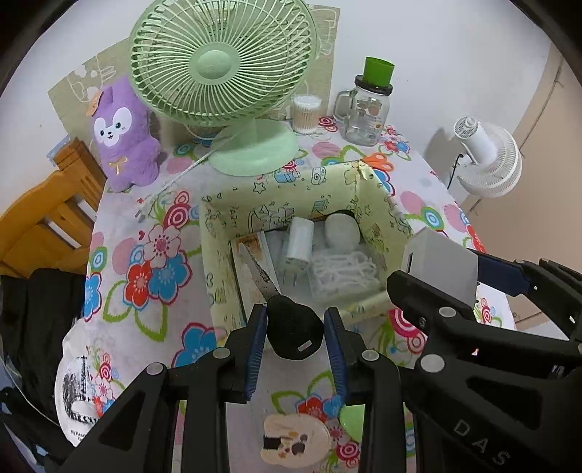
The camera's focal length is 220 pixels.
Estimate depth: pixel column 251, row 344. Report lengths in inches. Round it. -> It's roughly 3 in from the lens.
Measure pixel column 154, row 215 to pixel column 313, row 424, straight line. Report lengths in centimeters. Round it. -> ~38 cm
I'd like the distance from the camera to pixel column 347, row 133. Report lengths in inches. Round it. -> 15 in.
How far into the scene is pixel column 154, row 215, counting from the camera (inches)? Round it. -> About 13 in.
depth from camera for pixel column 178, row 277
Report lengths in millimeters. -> It's about 272 mm away.
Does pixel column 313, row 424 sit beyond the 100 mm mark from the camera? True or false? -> True
